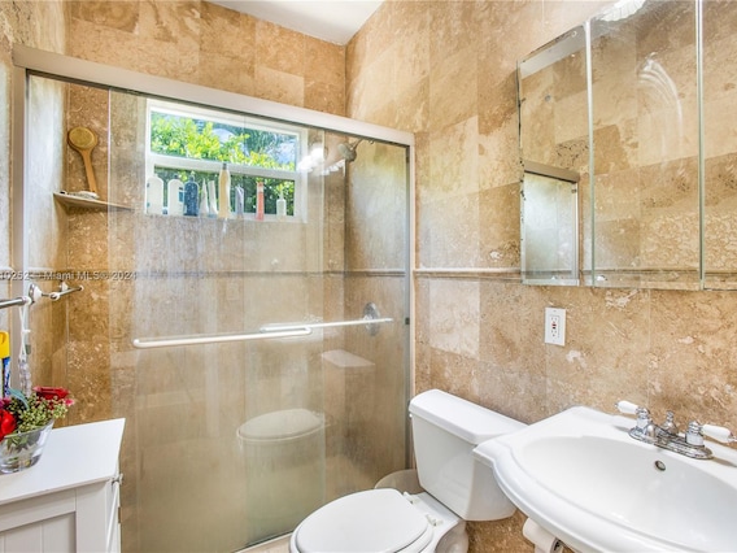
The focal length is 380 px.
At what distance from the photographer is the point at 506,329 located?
1.38m

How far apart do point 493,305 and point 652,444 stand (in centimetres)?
66

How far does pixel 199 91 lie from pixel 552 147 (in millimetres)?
1286

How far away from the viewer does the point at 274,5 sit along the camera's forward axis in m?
2.14

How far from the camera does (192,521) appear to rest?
1.64 m

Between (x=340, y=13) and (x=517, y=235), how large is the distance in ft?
5.75

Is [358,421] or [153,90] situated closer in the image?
[153,90]

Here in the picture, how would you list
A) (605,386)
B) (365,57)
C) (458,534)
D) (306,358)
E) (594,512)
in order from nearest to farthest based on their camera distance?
1. (594,512)
2. (605,386)
3. (458,534)
4. (306,358)
5. (365,57)

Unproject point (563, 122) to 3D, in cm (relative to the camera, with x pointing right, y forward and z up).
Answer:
(63, 119, 49)

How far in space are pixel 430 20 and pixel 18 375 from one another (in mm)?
2086

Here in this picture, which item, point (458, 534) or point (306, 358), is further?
point (306, 358)

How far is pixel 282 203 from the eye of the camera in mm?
1763

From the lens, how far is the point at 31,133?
1.29 metres

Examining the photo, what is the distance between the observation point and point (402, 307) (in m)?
1.93

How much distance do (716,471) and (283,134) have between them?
178cm

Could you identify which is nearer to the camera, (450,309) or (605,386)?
(605,386)

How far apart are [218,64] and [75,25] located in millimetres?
631

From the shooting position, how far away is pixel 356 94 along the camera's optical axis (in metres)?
2.44

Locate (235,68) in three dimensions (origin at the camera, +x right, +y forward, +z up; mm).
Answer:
(-763, 2236, 1203)

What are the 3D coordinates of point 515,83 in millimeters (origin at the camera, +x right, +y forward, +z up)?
(538, 1358, 700)

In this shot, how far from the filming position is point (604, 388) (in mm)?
1085

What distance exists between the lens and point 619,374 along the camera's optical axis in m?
1.05

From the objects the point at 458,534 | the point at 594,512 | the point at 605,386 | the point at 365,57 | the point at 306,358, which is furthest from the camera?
the point at 365,57
